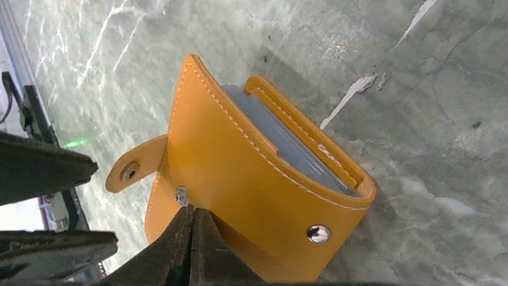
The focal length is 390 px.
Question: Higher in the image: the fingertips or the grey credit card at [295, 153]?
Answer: the grey credit card at [295, 153]

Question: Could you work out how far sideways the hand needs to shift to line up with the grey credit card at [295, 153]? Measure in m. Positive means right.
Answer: 0.03

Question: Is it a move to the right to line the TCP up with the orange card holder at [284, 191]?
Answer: yes

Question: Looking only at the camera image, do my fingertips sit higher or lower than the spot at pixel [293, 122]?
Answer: lower

